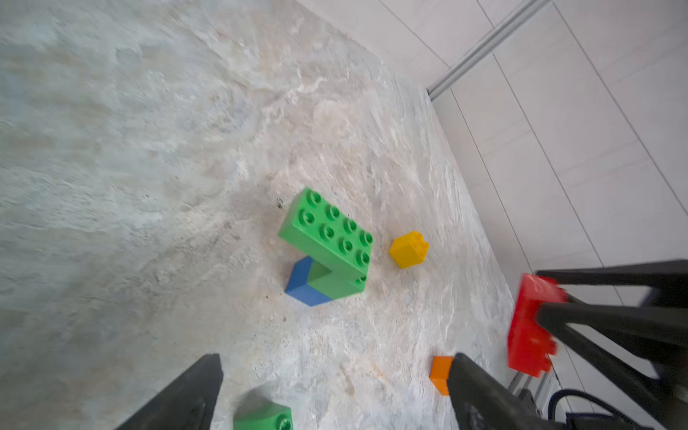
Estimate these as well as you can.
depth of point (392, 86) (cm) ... 57.3
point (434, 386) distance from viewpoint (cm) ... 30.0
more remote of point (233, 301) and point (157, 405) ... point (233, 301)
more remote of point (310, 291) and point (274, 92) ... point (274, 92)
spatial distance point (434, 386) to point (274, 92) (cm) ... 40.0
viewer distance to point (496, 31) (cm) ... 62.1
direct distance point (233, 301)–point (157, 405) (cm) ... 12.9
